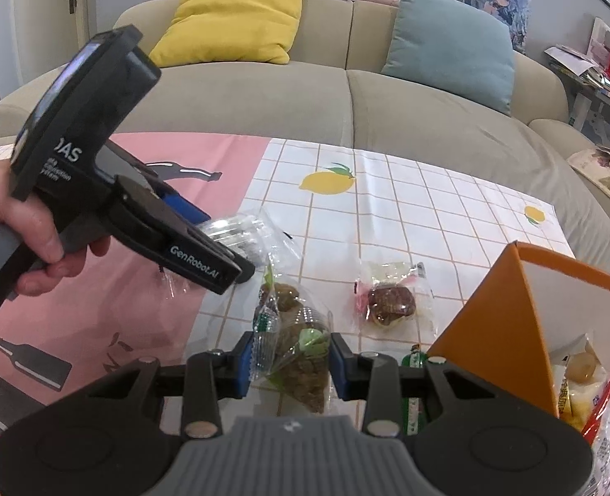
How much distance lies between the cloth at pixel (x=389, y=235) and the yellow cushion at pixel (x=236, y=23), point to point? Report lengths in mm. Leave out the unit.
824
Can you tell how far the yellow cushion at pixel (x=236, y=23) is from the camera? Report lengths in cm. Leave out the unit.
72.5
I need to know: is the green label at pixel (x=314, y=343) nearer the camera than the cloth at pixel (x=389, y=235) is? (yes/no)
yes
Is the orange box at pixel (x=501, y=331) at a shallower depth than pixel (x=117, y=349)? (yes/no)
yes
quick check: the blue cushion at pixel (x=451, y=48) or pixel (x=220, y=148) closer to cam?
pixel (x=220, y=148)
